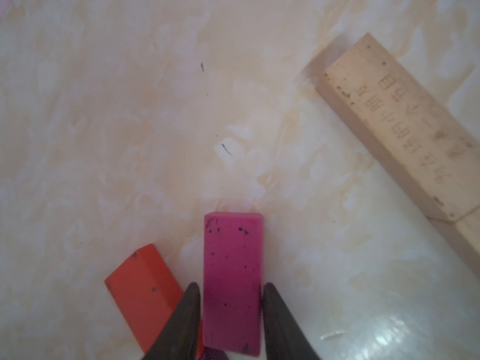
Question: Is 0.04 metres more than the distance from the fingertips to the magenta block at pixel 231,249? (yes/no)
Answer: Yes

